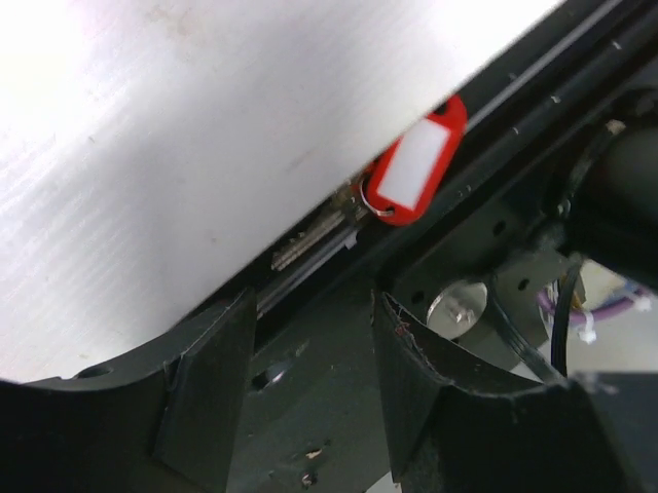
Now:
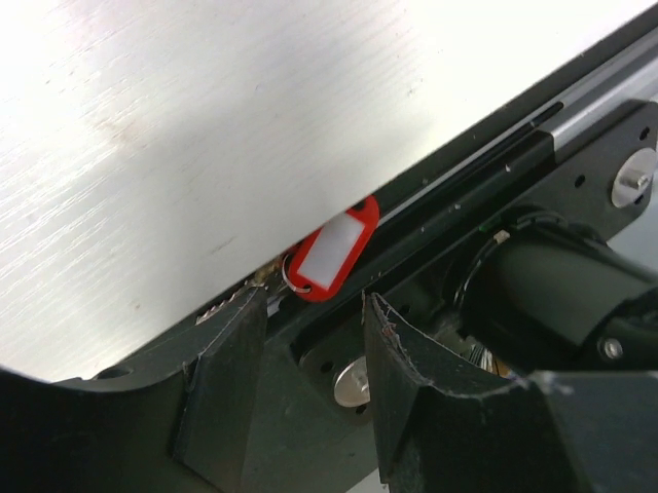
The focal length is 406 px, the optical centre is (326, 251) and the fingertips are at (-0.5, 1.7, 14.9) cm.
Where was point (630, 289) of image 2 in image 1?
out of view
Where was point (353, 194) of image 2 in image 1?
[436, 93]
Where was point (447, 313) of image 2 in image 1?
[549, 227]
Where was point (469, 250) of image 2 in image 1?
[574, 148]
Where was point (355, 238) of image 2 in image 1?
[440, 147]
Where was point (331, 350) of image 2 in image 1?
[420, 280]
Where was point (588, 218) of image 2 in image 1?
out of view
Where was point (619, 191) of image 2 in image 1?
out of view
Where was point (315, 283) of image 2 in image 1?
[398, 205]
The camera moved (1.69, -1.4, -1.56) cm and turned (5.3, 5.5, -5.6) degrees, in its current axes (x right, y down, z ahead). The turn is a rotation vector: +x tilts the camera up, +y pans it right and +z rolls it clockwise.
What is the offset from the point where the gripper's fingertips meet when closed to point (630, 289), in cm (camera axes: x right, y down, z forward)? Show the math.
In image 1: out of view, so can't triangulate
Depth: about 13.0 cm
Right of the camera: about 9.9 cm
Down from the camera: about 1.2 cm
From the fingertips = (right, down, depth) - fingertips = (9.9, 1.2, 13.0) - (-0.5, 1.7, 14.9) = (10.4, -0.5, -1.9) cm
Between the fingers? no
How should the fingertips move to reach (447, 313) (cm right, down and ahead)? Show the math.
In image 1: (549, 227)
Lens distortion: small
Without the rotation = (549, 227) rotated by (-5.3, -5.5, 5.6) degrees = (500, 284)
Disparity in x = 500 - 447 = 53 px
Pixels from centre = 500 - 326 = 174 px
Depth = (focal length * move right - pixels from centre * move ahead) / disparity = (406 * 1.69 - 174 * (-1.56)) / 53 = (686.14 - (-271.44)) / 53 = 957.58 / 53 = 18.1 cm
Right of the camera = (x - centre x) * depth / focal length = (447 - 326) * 18.1 / 406 = 5.4 cm
Down from the camera = (y - centre y) * depth / focal length = (313 - 251) * 18.1 / 406 = 2.8 cm
From the fingertips = (right, down, depth) - fingertips = (5.4, 2.8, 18.1) - (-0.5, 1.7, 14.9) = (5.9, 1.1, 3.2) cm
Between the fingers? no
